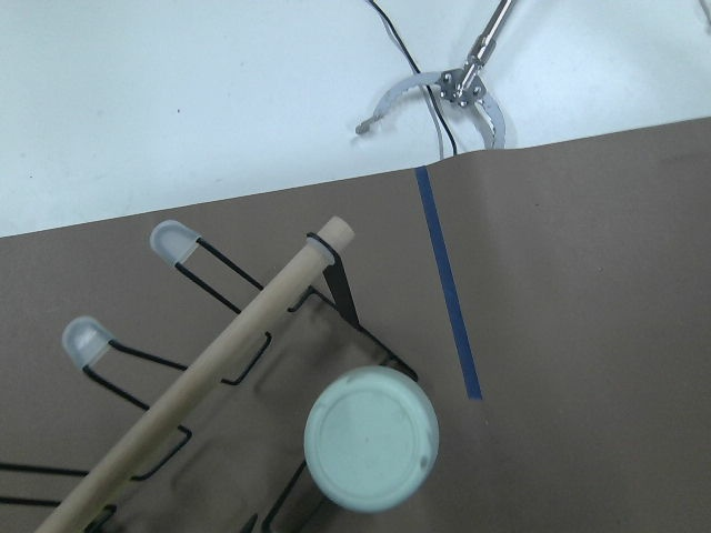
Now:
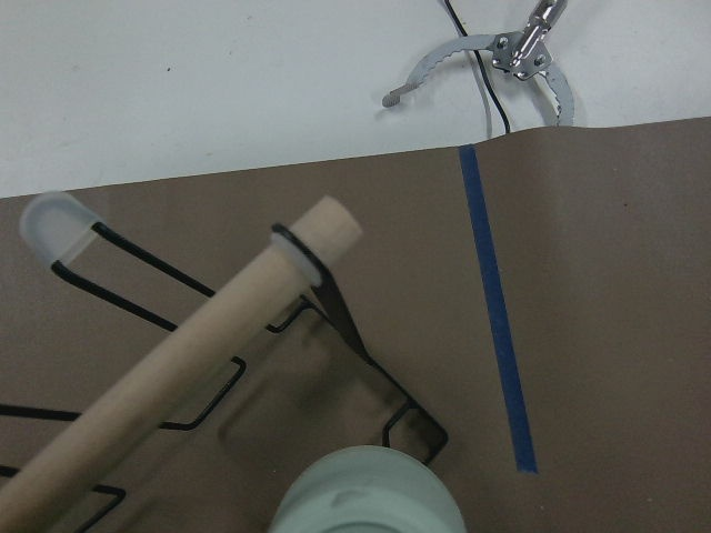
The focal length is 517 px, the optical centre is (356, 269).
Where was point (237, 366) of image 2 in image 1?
[266, 338]
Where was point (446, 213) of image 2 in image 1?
[408, 219]
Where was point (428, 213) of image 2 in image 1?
[395, 220]
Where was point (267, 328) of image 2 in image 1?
[287, 309]
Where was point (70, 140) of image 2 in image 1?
[100, 175]
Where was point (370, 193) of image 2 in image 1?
[351, 207]
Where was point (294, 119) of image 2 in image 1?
[285, 148]
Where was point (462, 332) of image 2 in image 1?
[425, 304]
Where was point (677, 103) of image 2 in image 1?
[587, 119]
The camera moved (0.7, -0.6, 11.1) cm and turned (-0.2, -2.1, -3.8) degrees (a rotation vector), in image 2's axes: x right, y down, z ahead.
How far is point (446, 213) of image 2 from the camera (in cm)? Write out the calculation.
In image 1: (408, 219)
Lens distortion: small
Corrected for the turn = (408, 219) rotated by (0.2, 2.1, 3.8) degrees = (431, 221)
Shift in x = 431 - 446 = -15 px
Pixels from centre = 431 - 356 = 75 px
Depth = (focal length * move right - pixels from centre * move ahead) / shift = (517 * 0.7 - 75 * 11.1) / (-15) = (361.9 - 832.5) / (-15) = -470.6 / (-15) = 31.4 cm
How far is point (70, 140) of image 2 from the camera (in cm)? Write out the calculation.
In image 1: (100, 175)
Lens distortion: small
Corrected for the turn = (100, 175) rotated by (0.2, 2.1, 3.8) degrees = (130, 159)
Shift in x = 130 - 70 = 60 px
Pixels from centre = 130 - 356 = -226 px
Depth = (focal length * move right - pixels from centre * move ahead) / shift = (517 * 0.7 - (-226) * 11.1) / 60 = (361.9 - (-2508.6)) / 60 = 2870.5 / 60 = 47.8 cm
